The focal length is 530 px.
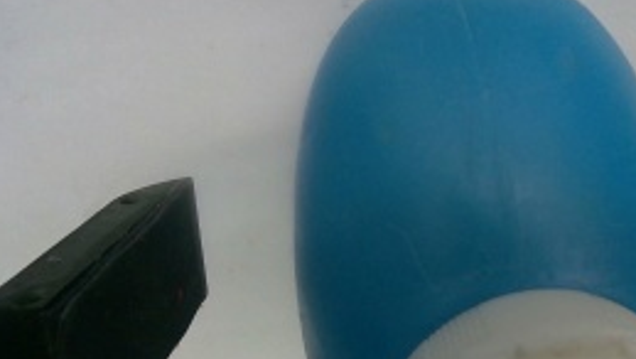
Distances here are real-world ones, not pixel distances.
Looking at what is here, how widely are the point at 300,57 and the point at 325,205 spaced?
164mm

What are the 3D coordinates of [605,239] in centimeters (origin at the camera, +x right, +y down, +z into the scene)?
(4.1, 0.9, 7.1)

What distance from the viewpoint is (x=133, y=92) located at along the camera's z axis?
0.245m

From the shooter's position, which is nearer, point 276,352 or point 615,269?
point 615,269

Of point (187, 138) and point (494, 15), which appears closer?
point (494, 15)

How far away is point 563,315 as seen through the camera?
0.201ft

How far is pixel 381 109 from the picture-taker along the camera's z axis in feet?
0.257

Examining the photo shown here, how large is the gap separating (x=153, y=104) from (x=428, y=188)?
197mm

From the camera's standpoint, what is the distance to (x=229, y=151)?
9.73 inches

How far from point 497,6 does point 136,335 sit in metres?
0.078

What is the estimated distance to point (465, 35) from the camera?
0.082 m

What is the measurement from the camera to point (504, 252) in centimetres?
6.8

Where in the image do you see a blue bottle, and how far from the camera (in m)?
(484, 151), 0.072 m

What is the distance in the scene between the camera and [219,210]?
25.5 centimetres

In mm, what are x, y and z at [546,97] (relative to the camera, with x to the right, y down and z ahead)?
(35, -13, 78)

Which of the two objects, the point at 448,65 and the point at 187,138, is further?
the point at 187,138

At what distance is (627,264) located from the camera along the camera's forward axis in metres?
0.071

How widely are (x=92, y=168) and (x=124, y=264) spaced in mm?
193
